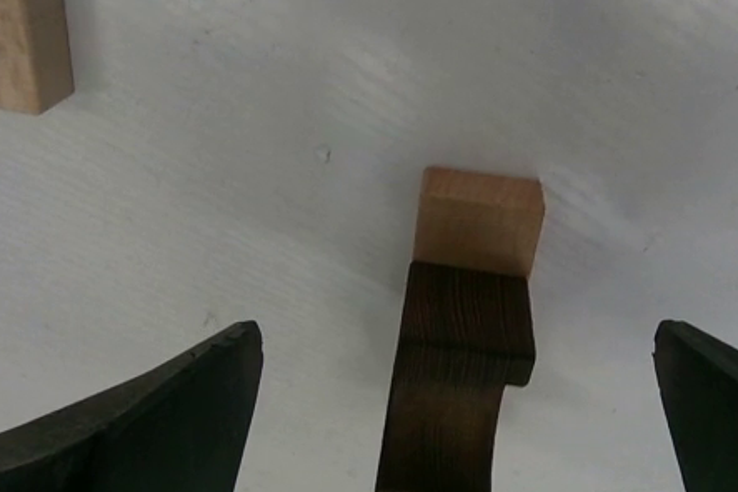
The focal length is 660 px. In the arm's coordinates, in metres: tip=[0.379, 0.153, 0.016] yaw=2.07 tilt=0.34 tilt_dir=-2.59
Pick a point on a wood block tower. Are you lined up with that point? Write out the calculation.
Wood block tower: pixel (458, 381)
Going straight down, the gripper lands at: (461, 319)
Gap right in the image ≈ -0.001 m
Gap up in the image ≈ -0.008 m
Image right, in the arm's axes = (cos(yaw), sin(yaw)) = (cos(2.07), sin(2.07)) = (-0.479, 0.878)
Image up, in the arm's axes = (-sin(yaw), cos(yaw)) = (-0.878, -0.479)
Move = gap right · image right + gap up · image up = -0.001 · (-0.479, 0.878) + (-0.008) · (-0.878, -0.479) = (0.008, 0.003) m
Goal = tip + move = (0.379, 0.153) + (0.008, 0.003) = (0.387, 0.156) m
Distance to move = √(0.008² + 0.003²) = 0.009 m
Lined up (within 0.02 m)? 0.009 < 0.02, so yes
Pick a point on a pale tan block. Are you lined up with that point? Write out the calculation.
Pale tan block: pixel (483, 217)
Going straight down, the gripper lands at: (461, 319)
Gap right in the image ≈ 0.005 m
Gap up in the image ≈ 0.017 m
Image right, in the arm's axes = (cos(yaw), sin(yaw)) = (cos(2.07), sin(2.07)) = (-0.479, 0.878)
Image up, in the arm's axes = (-sin(yaw), cos(yaw)) = (-0.878, -0.479)
Move = gap right · image right + gap up · image up = 0.005 · (-0.479, 0.878) + 0.017 · (-0.878, -0.479) = (-0.017, -0.004) m
Goal = tip + move = (0.379, 0.153) + (-0.017, -0.004) = (0.362, 0.149) m
Distance to move = √((-0.017)² + (-0.004)²) = 0.017 m
Lined up (within 0.02 m)? 0.017 < 0.02, so yes
